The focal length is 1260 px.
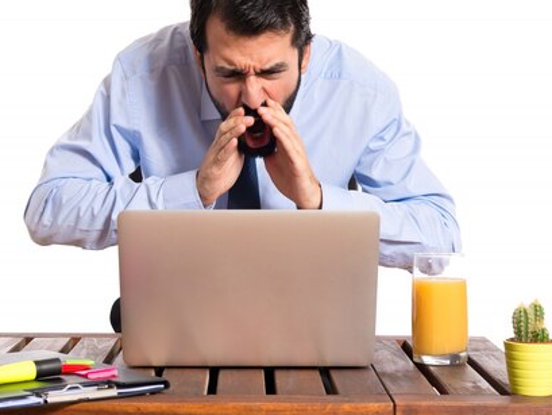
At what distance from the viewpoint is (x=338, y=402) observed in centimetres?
182

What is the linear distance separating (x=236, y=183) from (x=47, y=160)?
0.47 meters

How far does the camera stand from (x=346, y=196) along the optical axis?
273 centimetres

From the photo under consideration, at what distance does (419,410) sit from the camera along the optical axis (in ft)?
5.94

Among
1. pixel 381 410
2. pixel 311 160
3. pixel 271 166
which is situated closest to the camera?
pixel 381 410

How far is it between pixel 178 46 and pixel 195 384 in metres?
1.45

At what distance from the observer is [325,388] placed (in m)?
1.99

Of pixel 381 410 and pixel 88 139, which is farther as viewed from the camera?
pixel 88 139

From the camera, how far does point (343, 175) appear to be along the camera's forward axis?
3.22 metres

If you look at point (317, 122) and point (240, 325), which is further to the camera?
point (317, 122)

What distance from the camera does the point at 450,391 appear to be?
75.4 inches

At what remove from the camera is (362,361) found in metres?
2.09

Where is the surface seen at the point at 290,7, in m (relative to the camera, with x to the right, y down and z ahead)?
(0.03, -0.45, 2.86)

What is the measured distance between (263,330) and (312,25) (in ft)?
3.86

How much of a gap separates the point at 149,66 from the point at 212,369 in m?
1.28

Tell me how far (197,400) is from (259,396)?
0.10 m

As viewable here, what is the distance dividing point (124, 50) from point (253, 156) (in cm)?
68

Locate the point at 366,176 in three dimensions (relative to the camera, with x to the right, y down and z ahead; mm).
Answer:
(227, -78, 3181)

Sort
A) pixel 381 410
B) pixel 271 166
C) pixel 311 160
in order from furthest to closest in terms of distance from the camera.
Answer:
pixel 311 160 > pixel 271 166 > pixel 381 410

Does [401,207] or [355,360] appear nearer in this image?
[355,360]

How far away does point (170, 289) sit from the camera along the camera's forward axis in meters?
2.04

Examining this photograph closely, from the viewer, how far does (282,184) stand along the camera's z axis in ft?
8.85

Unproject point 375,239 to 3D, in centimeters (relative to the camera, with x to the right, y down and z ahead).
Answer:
(16, 5, 204)
